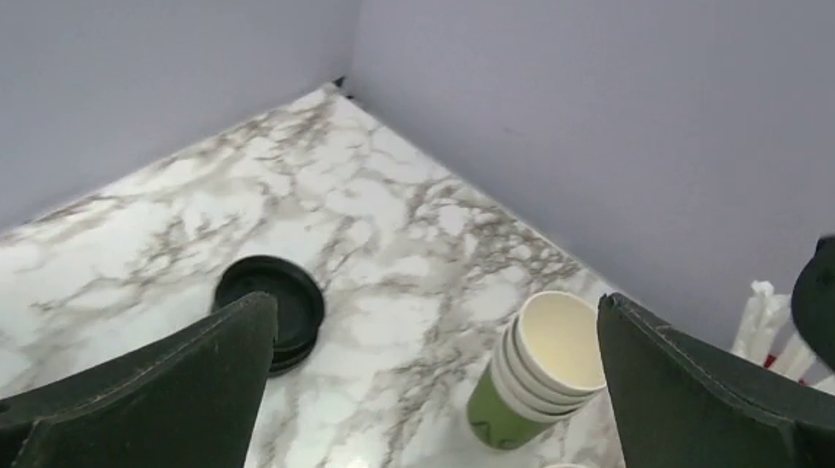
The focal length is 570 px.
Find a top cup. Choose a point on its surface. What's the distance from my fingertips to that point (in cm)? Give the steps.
Where the fingertips would meet: at (434, 308), depth ~ 14.9 cm
Top cup: at (557, 324), depth ~ 45.3 cm
Forward = object depth - fingertip depth = 45.3 - 14.9 = 30.4 cm
Right of the fingertips ~ 8.5 cm
Down from the fingertips ~ 5.1 cm
Distance = sqrt(forward**2 + right**2 + down**2) = sqrt(30.4**2 + 8.5**2 + 5.1**2) = 32.0 cm
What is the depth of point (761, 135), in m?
0.601
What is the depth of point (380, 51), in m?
0.802
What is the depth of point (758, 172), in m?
0.620
